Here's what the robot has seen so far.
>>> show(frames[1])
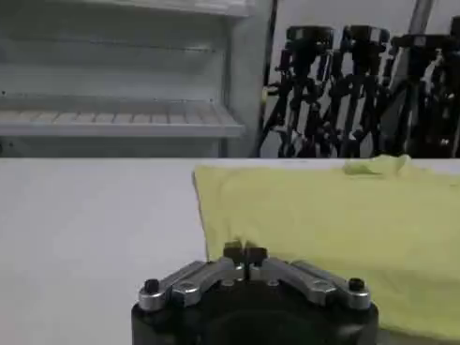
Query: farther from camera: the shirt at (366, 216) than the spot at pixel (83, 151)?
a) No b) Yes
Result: a
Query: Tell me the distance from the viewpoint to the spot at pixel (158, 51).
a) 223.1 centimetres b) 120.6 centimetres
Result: b
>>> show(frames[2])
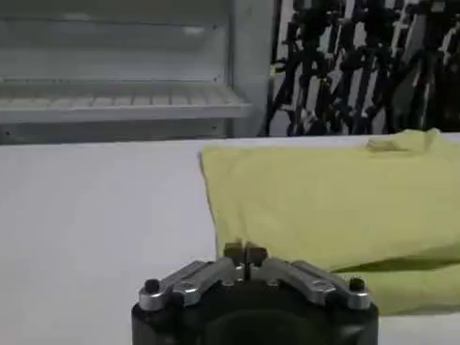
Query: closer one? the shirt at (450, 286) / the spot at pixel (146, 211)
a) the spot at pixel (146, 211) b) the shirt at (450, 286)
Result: b
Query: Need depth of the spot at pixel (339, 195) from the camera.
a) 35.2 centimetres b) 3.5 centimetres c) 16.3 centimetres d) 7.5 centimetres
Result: a
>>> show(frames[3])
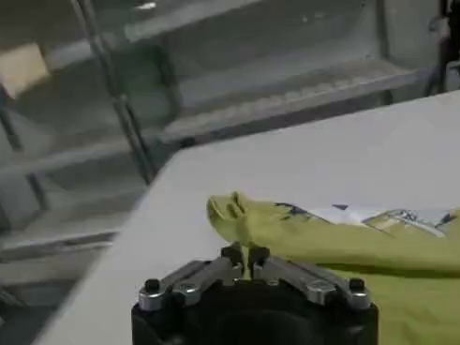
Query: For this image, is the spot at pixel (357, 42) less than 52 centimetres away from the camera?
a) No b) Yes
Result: a
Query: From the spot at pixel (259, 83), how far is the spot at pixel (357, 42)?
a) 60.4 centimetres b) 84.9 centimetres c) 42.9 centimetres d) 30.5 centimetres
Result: c
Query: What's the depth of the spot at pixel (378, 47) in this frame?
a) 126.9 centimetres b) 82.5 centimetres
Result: a
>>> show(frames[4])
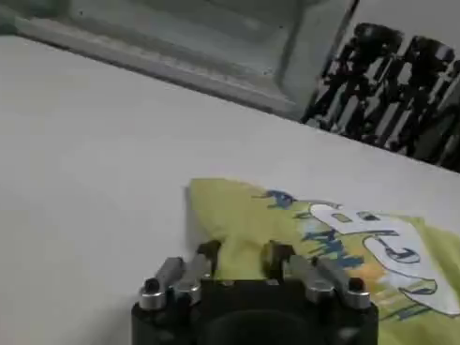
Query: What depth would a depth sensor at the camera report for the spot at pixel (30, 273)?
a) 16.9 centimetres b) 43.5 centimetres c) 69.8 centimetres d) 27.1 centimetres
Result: a
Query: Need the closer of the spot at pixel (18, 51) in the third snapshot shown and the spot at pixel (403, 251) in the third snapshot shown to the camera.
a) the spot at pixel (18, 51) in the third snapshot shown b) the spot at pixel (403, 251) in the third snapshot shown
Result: b
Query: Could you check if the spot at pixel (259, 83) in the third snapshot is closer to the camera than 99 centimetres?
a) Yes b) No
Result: b
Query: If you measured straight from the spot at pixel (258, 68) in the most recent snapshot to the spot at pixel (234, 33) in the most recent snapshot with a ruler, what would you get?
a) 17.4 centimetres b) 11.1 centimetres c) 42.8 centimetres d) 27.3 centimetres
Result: a
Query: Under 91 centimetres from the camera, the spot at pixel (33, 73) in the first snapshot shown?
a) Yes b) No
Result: b
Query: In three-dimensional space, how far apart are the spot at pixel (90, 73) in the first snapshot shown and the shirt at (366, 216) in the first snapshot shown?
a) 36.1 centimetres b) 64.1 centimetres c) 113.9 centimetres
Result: c
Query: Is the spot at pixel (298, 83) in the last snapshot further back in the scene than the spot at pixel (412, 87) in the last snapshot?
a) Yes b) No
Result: b
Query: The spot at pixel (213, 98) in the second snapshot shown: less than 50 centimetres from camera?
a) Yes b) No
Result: b
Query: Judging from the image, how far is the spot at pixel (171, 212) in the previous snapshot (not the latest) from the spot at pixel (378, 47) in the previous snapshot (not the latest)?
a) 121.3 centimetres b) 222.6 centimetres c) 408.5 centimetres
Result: a
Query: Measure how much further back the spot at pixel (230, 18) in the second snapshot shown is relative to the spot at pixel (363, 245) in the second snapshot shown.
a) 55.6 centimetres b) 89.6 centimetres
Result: b
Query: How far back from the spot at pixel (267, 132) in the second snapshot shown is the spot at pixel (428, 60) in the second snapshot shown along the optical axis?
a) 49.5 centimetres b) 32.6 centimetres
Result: b
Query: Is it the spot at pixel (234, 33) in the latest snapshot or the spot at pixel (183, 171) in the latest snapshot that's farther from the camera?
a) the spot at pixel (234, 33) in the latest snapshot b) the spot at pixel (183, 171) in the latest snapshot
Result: a
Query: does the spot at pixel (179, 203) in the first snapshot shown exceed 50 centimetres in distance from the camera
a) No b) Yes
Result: a
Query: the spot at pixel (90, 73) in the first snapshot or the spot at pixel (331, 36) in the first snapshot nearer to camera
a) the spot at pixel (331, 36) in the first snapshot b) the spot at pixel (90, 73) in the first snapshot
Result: a
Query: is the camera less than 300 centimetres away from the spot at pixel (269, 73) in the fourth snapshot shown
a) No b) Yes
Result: b
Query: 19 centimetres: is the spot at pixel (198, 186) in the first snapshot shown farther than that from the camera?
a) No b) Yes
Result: b
